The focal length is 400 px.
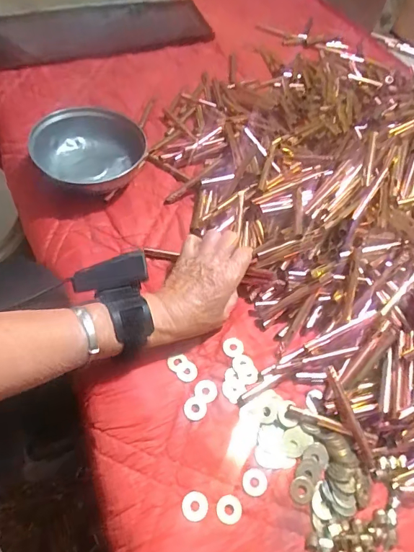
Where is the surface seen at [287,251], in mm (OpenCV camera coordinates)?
(94, -29, 471)

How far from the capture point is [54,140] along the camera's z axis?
554 millimetres

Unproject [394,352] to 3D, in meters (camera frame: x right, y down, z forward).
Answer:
(0.192, 0.078, 0.414)

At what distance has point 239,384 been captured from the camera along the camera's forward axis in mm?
419

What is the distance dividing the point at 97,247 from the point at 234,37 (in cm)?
80.5

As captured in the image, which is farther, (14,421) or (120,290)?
(14,421)

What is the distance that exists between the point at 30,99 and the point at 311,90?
0.477 metres

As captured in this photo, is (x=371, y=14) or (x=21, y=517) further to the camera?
(x=371, y=14)

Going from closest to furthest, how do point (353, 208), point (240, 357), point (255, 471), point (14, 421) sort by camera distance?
1. point (255, 471)
2. point (240, 357)
3. point (353, 208)
4. point (14, 421)

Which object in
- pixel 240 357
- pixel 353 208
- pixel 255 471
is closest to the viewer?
pixel 255 471

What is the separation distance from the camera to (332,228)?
0.484 m

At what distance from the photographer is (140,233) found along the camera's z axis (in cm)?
51.1

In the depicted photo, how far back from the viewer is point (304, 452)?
38.4 cm

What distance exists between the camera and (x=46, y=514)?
659 millimetres

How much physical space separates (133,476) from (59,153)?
428mm

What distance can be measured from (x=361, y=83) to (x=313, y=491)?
25.71 inches

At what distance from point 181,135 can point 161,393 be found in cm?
40.9

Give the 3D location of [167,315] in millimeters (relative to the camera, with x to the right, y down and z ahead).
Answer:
(-39, 39, 401)

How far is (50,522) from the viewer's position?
0.649 metres

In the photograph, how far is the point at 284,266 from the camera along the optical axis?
46.8 centimetres

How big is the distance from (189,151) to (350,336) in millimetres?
337

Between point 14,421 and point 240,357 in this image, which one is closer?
point 240,357

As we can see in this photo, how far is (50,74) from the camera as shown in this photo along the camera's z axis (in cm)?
67.7
